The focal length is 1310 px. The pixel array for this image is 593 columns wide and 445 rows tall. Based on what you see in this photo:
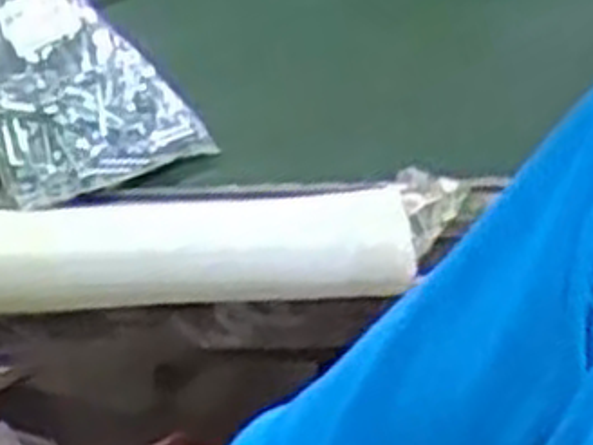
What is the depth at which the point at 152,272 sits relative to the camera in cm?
87.4

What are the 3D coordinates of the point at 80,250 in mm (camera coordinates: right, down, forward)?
(-143, 19, 864)

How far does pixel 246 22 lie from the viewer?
121.9cm

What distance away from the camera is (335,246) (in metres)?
0.881

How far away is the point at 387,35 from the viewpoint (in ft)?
3.996

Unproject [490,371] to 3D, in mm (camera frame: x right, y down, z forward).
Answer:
(39, 31, 284)

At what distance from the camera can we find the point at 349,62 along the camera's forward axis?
1.187m

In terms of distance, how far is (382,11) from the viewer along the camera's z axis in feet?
4.086

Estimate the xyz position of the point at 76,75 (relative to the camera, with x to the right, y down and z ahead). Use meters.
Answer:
(-0.162, -0.110, 0.960)

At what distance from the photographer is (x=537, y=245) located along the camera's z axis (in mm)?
288

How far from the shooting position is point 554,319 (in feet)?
0.907

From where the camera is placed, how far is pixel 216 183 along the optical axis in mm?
974
